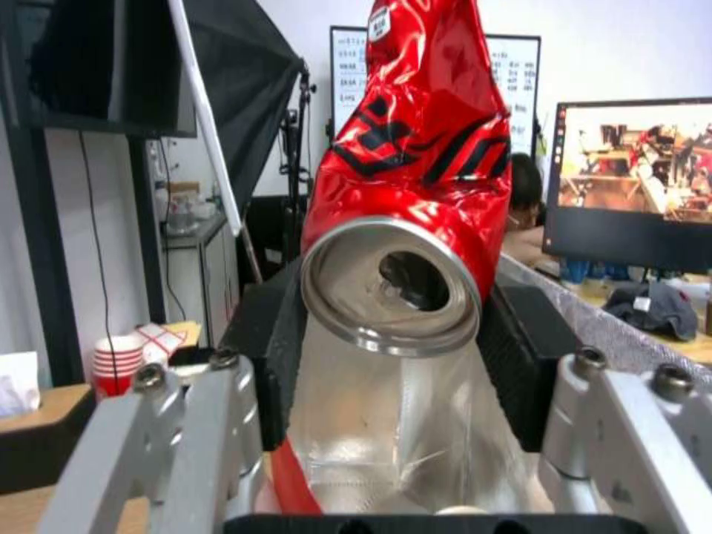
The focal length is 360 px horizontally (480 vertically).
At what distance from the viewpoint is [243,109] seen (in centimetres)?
111.4

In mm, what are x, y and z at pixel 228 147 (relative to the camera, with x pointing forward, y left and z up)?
(1089, 403, 277)

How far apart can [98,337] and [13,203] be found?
12.99 inches

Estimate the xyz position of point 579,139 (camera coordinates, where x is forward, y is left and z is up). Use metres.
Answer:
(1.113, -0.681, 0.300)

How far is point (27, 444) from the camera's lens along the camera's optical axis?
20.40 inches

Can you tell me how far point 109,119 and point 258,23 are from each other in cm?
55.0

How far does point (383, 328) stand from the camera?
13.1cm

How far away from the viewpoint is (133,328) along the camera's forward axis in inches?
45.30

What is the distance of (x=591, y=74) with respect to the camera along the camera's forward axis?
264.4 centimetres

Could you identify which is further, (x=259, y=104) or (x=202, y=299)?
(x=202, y=299)

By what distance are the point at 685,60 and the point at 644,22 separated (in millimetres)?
414

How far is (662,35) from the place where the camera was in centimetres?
264.7

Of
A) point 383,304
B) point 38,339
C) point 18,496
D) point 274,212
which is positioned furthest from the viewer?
point 274,212

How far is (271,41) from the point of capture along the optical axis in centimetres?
116.2

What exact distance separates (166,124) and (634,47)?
3174 millimetres

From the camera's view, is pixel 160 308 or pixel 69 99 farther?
pixel 160 308

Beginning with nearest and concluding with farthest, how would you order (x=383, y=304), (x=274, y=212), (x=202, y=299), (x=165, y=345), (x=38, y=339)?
(x=383, y=304) → (x=38, y=339) → (x=165, y=345) → (x=202, y=299) → (x=274, y=212)

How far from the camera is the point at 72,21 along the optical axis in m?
0.633

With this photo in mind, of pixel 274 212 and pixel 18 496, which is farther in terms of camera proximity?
pixel 274 212

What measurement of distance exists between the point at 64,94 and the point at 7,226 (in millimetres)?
262

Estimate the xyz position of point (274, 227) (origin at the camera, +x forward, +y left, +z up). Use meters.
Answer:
(2.525, 0.600, 0.217)

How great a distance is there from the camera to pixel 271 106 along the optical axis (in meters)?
1.188

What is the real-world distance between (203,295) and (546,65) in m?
2.579
